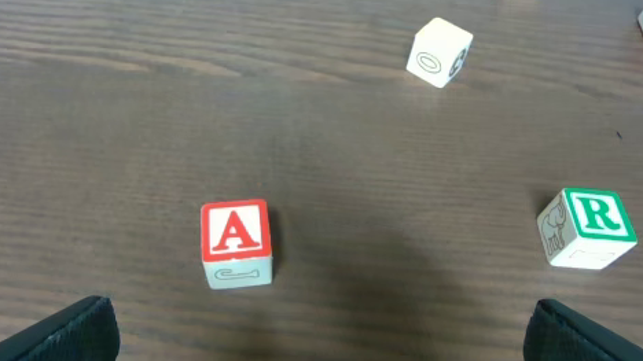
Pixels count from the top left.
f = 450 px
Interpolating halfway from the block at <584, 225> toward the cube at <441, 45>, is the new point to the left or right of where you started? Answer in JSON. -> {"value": "left"}
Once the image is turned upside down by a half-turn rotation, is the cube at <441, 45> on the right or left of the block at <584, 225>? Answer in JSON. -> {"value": "right"}
